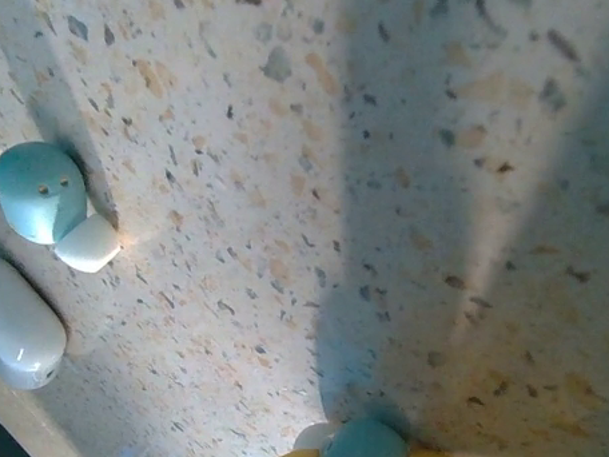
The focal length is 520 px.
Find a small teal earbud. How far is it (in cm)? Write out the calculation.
Position in the image: (40, 187)
Endpoints: (24, 143), (58, 239)
Size in pixels = sqrt((58 - 24)^2 + (239 - 143)^2) = 102 px
Actual size: about 1.9 cm
Depth = focal length * actual size / size in pixels = 520 * 1.9 / 102 = 9.7 cm
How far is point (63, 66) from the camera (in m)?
0.087
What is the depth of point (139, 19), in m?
0.069
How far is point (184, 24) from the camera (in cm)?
6.5
